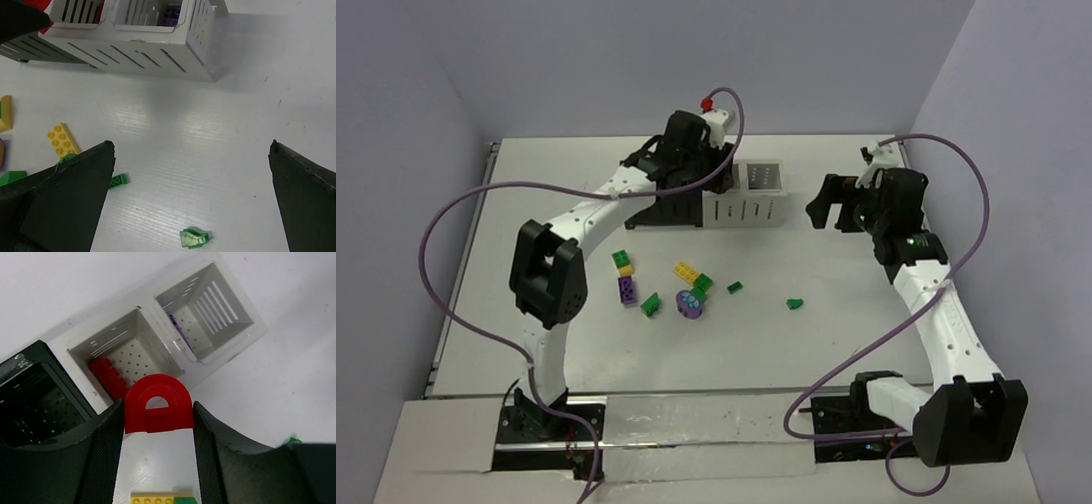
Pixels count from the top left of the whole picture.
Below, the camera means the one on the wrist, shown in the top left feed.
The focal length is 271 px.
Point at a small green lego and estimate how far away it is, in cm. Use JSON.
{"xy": [195, 238], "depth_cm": 33.3}
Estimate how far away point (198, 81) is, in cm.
38.6
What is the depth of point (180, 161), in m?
0.373
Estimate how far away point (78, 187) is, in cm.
10.7
